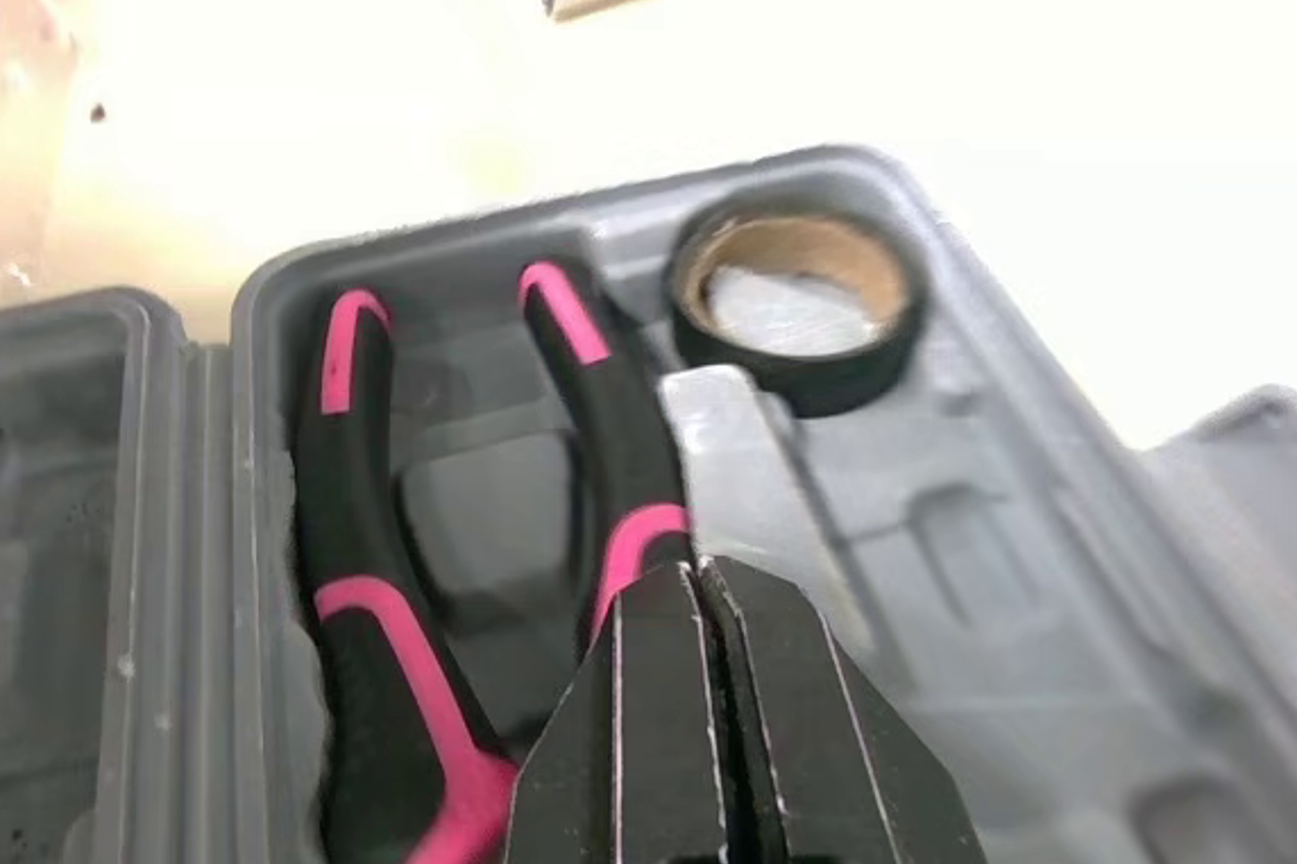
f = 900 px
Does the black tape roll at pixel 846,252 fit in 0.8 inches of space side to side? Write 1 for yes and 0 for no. 0
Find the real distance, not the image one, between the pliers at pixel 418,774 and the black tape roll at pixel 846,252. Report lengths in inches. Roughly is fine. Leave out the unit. 4
